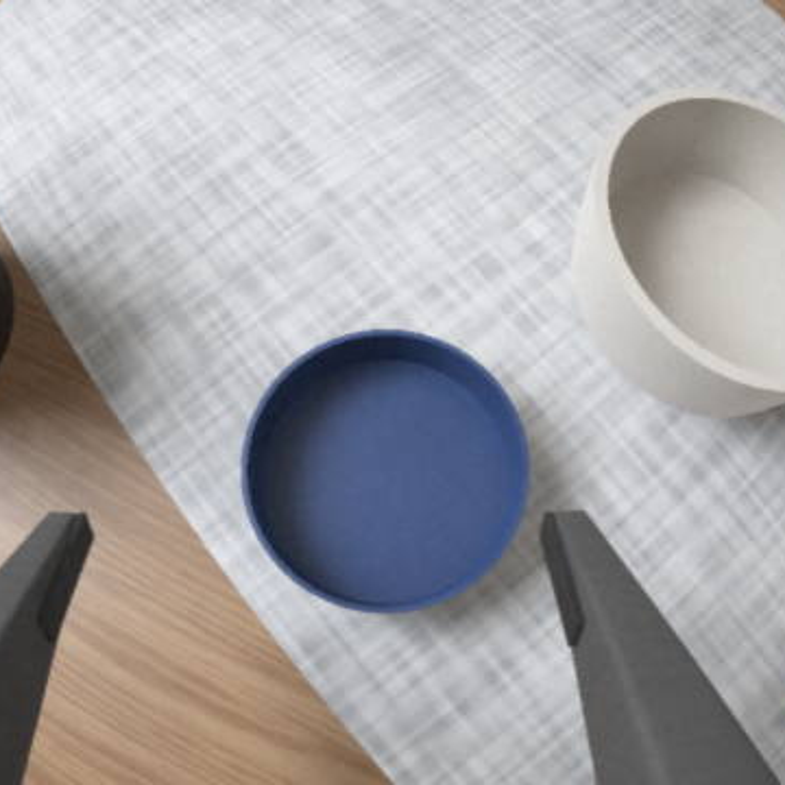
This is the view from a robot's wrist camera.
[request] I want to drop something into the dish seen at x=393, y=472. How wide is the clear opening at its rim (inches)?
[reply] 2.7
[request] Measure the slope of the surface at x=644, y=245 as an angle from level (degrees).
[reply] 0
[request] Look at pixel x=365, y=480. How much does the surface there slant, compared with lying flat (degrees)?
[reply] 0
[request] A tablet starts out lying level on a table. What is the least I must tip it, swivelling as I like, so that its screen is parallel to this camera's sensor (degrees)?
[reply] 17
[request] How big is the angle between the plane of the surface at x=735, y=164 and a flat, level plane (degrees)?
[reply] 84
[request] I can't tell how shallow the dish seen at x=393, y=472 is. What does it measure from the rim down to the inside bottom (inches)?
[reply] 0.7
